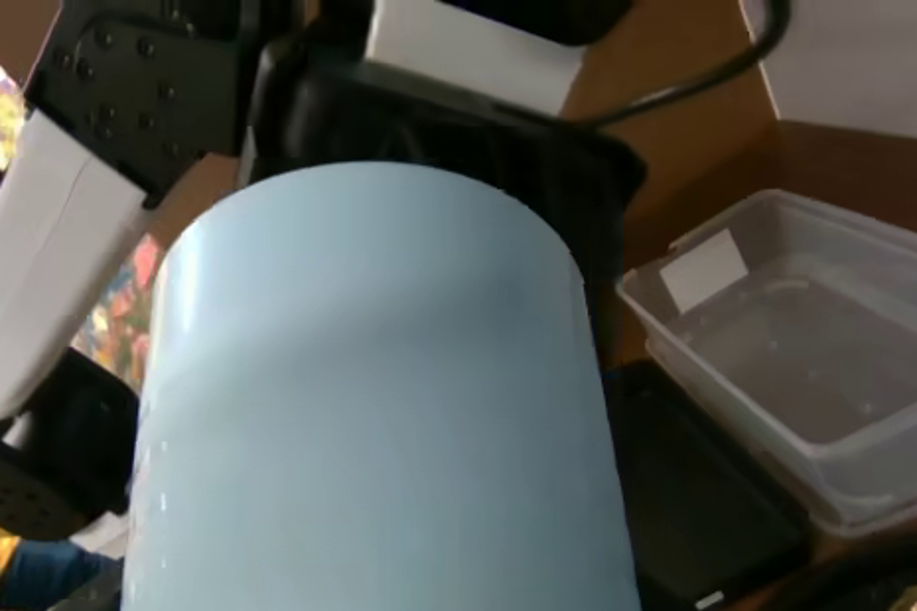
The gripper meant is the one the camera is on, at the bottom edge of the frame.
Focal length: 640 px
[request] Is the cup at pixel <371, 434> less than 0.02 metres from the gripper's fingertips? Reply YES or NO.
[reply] NO
